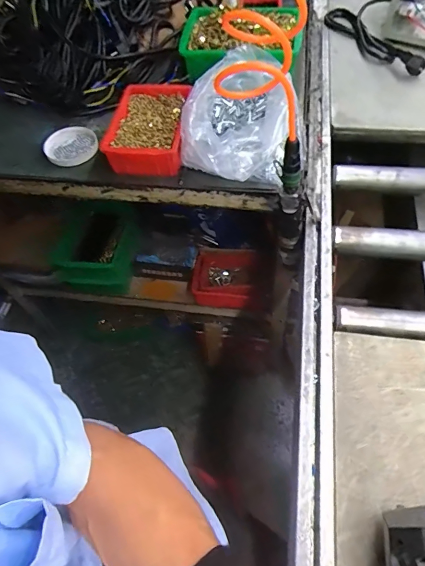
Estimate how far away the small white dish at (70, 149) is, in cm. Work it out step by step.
Edges: (42, 146), (98, 146)
Actual size ≈ 10.6 cm
Size in the image = 98 − 42 = 56 px
Focal length ≈ 380 px
Distance from the camera = focal length × actual size ÷ size in the image = 380 × 10.6 ÷ 56 = 71.9 cm
